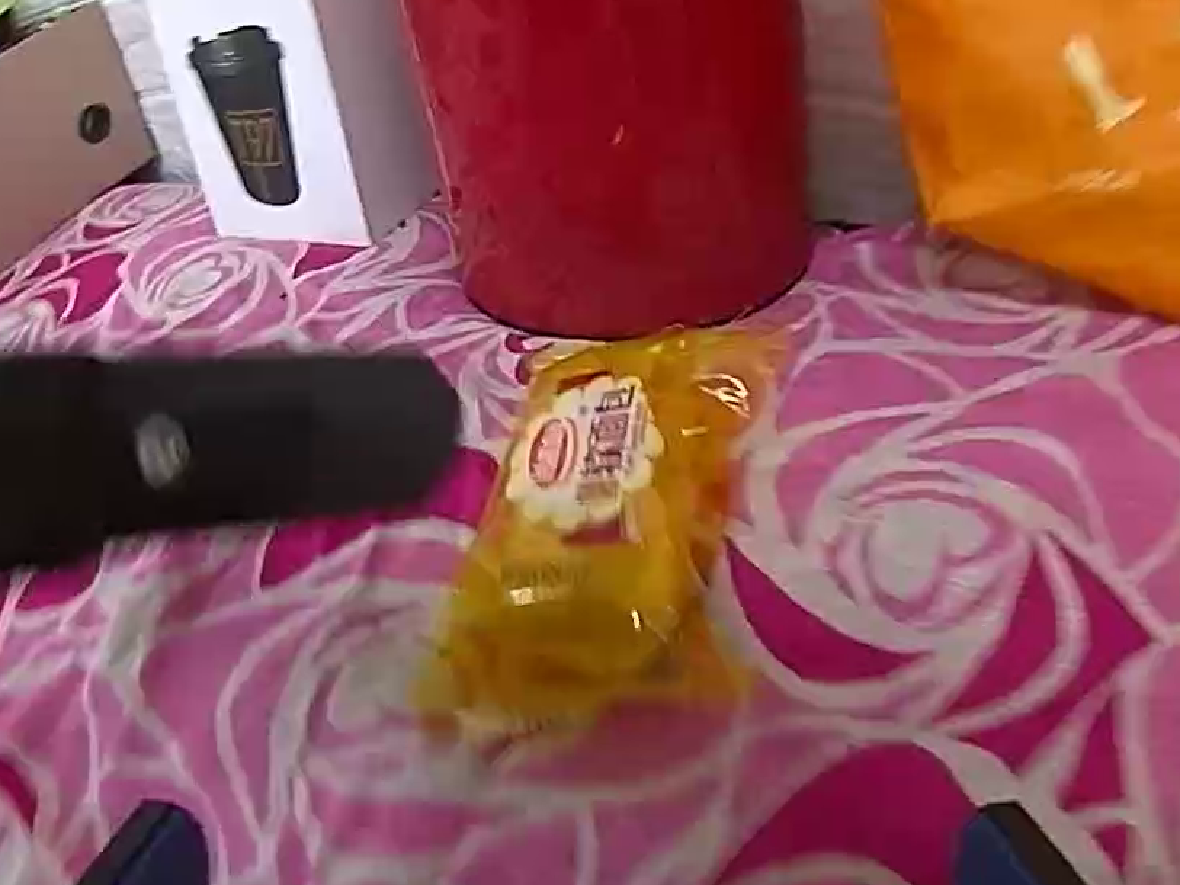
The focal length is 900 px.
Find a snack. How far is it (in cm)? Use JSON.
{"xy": [579, 590], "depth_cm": 17.1}
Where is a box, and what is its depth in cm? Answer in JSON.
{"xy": [279, 26], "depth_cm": 27.9}
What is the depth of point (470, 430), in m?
0.253
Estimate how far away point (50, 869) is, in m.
0.184
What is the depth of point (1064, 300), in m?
0.247
